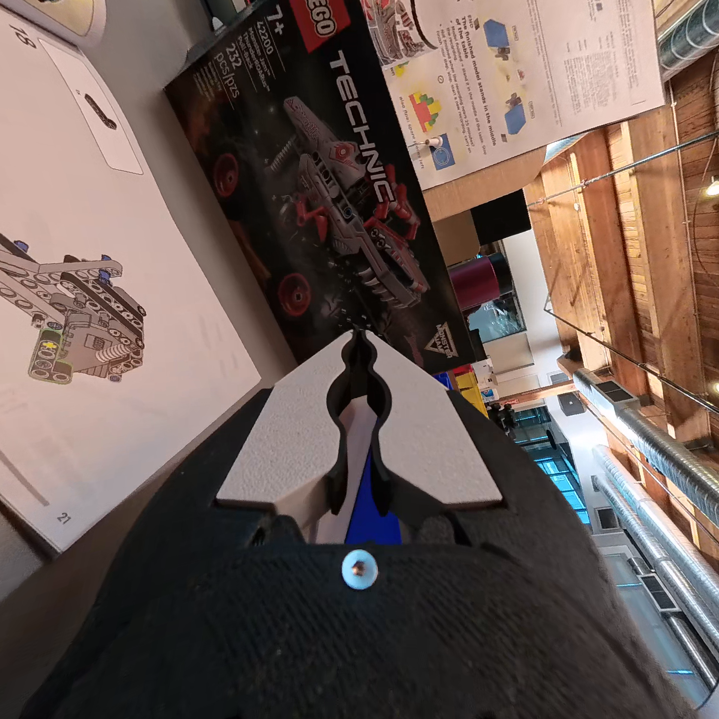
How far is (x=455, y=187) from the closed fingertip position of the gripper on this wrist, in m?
0.267

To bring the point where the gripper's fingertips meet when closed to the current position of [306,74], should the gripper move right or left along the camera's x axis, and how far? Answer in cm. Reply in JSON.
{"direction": "left", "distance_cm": 3.3}

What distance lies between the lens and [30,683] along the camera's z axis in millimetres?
82

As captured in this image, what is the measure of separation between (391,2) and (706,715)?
3.935ft

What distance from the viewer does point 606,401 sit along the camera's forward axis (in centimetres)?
462.8

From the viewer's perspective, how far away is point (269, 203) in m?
0.221

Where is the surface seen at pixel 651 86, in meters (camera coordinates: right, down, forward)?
(0.378, -0.353, 0.390)

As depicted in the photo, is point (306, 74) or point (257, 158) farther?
point (257, 158)

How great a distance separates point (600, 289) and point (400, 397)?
20.114 ft

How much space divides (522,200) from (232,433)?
5.221 ft

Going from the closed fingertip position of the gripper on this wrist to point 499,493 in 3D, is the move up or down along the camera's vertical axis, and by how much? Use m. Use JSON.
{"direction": "down", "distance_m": 0.043}

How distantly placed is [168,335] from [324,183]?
0.142 meters

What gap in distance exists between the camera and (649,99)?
0.392 m

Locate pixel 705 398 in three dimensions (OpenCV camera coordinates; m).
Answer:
(4.263, 0.482, 3.718)

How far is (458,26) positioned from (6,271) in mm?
423

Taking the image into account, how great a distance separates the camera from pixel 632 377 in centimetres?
496.3

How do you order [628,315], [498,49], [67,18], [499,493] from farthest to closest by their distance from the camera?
[628,315], [498,49], [67,18], [499,493]

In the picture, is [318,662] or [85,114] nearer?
[318,662]

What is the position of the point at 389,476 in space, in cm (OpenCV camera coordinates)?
(0.7, 2.7, 7.0)

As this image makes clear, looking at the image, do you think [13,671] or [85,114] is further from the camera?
[85,114]

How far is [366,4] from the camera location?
275mm

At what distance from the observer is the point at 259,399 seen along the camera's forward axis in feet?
0.297

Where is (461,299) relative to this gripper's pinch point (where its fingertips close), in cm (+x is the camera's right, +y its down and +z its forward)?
(13.7, -6.6, 25.2)

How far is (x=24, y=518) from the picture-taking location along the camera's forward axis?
89mm

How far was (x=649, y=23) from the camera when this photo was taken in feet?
1.241

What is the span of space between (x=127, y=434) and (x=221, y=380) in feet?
0.192

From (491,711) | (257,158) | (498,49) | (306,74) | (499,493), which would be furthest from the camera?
(498,49)
